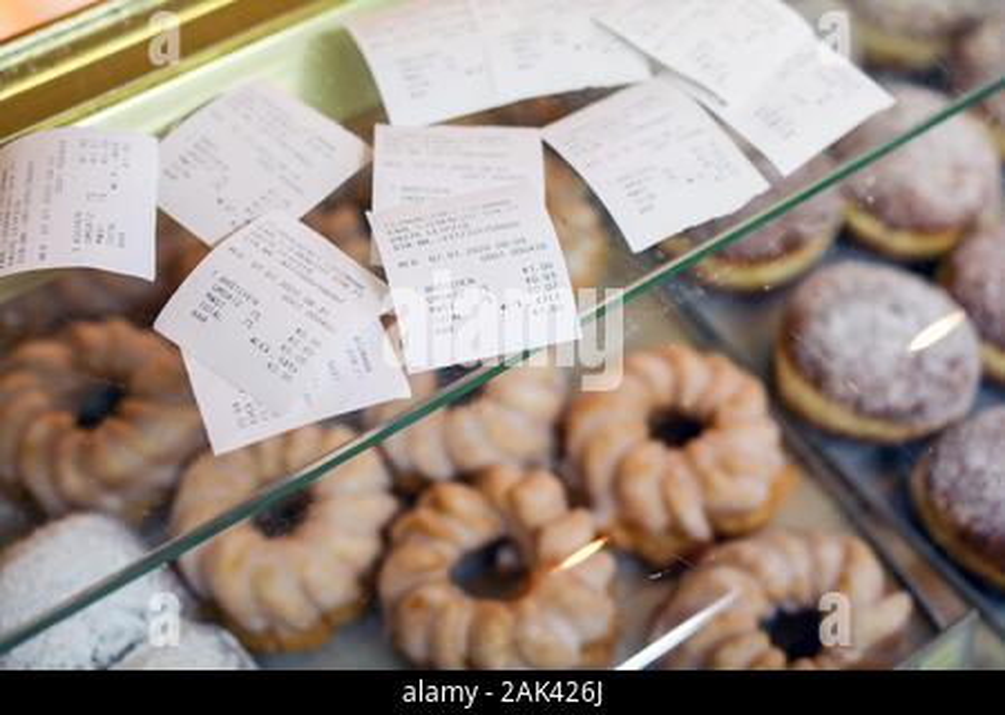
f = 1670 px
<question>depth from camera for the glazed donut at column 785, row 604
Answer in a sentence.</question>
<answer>As far as I can tell, the glazed donut at column 785, row 604 is 63.2 cm from the camera.</answer>
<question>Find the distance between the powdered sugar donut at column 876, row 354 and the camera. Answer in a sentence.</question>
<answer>The scene depth at the powdered sugar donut at column 876, row 354 is 66.7 cm.</answer>
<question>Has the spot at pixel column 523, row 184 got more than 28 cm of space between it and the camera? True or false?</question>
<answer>true</answer>
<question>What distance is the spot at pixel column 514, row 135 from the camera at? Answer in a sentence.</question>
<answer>The camera sees the spot at pixel column 514, row 135 at a depth of 55.5 cm.</answer>
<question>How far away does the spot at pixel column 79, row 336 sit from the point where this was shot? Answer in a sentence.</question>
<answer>Relative to the camera, the spot at pixel column 79, row 336 sits at a depth of 54.6 cm.</answer>
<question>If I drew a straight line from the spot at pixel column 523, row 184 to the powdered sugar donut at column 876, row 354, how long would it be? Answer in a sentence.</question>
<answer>The real-world distance between the spot at pixel column 523, row 184 and the powdered sugar donut at column 876, row 354 is approximately 19.7 cm.</answer>
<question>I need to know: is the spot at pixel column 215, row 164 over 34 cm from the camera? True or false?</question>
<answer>true</answer>
